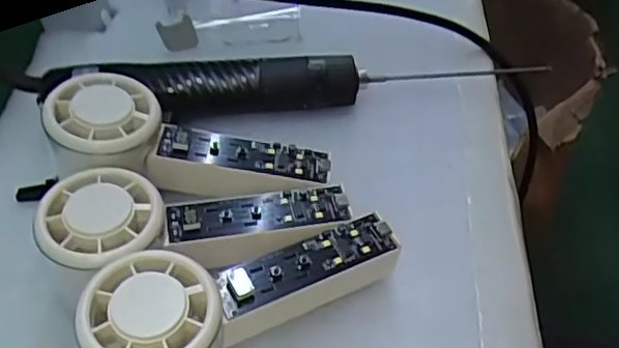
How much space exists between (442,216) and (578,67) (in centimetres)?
82.0

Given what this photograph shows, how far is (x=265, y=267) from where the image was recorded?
0.940 feet

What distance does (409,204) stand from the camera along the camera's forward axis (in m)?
0.36

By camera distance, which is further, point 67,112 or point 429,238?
point 429,238

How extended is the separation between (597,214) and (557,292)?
208 mm

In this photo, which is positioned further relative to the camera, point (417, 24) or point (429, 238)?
point (417, 24)

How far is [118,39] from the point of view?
464 mm

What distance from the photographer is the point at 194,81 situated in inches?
14.85

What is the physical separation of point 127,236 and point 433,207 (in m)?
0.17

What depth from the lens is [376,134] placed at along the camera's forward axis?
38.1cm

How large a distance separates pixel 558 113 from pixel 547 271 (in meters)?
0.68

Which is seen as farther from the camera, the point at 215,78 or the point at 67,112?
the point at 215,78

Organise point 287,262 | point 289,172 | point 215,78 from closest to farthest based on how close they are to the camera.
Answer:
point 287,262 → point 289,172 → point 215,78

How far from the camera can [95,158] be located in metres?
0.30

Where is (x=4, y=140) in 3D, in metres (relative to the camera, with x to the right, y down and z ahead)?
(-0.192, -0.021, 0.390)

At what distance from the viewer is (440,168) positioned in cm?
37.8

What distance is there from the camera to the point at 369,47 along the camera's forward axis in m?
0.46

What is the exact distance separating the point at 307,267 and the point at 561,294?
1358 mm

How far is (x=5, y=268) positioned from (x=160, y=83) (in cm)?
13.9

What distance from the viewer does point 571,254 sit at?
144.3cm

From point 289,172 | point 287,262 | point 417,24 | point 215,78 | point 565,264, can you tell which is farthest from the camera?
point 565,264

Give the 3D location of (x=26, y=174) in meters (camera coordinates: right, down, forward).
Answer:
(-0.169, 0.000, 0.369)

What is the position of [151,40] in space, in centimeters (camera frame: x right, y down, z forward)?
(-11.4, -9.6, 44.4)
